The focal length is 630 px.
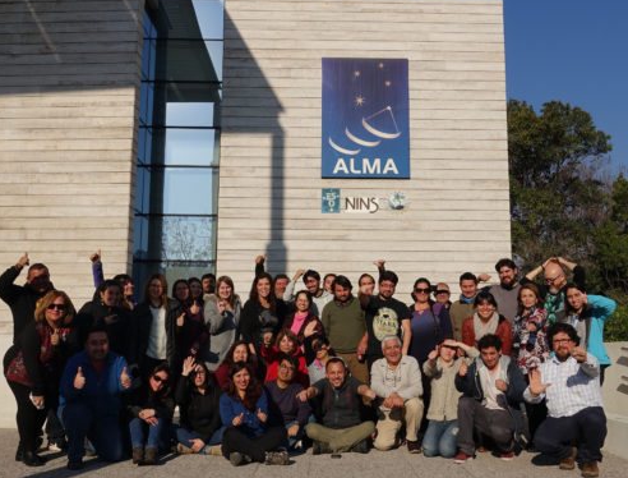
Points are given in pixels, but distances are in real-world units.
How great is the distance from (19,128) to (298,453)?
1046cm

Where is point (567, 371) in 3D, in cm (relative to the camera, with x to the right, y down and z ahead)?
(260, 135, 640)

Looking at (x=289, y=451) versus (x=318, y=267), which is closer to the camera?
(x=289, y=451)

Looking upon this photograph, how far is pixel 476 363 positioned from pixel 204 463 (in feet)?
10.3

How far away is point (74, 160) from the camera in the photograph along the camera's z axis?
45.5ft

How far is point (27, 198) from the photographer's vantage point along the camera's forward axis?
45.3 feet

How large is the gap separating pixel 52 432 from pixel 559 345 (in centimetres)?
560

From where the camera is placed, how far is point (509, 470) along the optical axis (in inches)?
241

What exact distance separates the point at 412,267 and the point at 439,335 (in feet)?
19.9

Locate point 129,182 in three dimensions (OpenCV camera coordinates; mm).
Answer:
(-3991, -1230, 13714)

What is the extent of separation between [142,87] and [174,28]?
1.81 metres

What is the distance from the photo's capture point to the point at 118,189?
13704 mm

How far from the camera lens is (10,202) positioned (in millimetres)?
13799

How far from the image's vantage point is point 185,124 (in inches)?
605

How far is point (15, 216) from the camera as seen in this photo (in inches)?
541

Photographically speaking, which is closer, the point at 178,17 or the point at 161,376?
the point at 161,376

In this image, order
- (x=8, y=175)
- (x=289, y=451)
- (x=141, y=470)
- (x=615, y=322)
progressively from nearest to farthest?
(x=141, y=470)
(x=289, y=451)
(x=615, y=322)
(x=8, y=175)

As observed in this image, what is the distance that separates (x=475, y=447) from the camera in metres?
6.98

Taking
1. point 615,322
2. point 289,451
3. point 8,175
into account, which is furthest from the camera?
point 8,175

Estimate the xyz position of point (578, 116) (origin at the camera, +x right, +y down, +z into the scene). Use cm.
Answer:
(1301, -598, 3063)

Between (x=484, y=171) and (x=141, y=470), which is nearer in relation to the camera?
(x=141, y=470)

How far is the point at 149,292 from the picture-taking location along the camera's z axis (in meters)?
7.51

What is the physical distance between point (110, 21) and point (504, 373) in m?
11.9
